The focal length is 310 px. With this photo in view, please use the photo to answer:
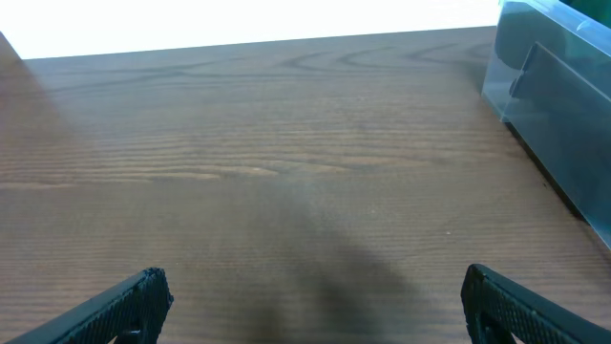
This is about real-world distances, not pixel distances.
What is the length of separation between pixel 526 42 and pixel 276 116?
27.6 centimetres

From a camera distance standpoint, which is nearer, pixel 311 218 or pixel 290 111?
pixel 311 218

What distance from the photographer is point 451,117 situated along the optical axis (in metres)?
0.376

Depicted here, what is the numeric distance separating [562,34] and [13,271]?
49.3cm

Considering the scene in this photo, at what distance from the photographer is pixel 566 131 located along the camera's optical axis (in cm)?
25.9

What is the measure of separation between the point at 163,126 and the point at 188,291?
239 mm

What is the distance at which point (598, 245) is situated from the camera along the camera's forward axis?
0.805 feet

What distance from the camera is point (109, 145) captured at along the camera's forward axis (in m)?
0.377

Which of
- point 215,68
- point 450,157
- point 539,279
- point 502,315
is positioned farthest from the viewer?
point 215,68

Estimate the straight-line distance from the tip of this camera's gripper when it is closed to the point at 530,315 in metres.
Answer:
0.057

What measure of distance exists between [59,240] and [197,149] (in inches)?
6.09

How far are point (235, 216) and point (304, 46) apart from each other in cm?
37.4

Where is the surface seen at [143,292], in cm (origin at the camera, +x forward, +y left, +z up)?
(8.3, 4.4, -3.2)

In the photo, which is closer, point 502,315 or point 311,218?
point 502,315

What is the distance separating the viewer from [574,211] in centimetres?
26.9

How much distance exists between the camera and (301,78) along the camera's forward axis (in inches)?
18.24

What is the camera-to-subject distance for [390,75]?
45.6 centimetres

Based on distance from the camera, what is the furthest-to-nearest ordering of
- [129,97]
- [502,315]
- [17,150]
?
[129,97], [17,150], [502,315]

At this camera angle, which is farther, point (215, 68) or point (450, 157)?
point (215, 68)

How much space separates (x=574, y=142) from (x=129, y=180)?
0.421 m

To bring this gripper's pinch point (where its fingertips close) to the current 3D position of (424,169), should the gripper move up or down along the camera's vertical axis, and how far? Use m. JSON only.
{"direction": "up", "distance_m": 0.037}

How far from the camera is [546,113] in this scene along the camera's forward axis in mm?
282

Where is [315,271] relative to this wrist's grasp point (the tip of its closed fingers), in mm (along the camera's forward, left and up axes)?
(150, -7, -45)

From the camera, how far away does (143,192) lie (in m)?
0.317

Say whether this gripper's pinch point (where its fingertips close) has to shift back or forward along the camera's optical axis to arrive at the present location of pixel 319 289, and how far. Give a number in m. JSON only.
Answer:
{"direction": "forward", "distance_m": 0.139}

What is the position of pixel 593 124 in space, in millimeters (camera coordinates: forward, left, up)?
(231, -214, 36)

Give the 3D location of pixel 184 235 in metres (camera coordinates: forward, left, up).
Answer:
(0.277, 0.111, -0.056)
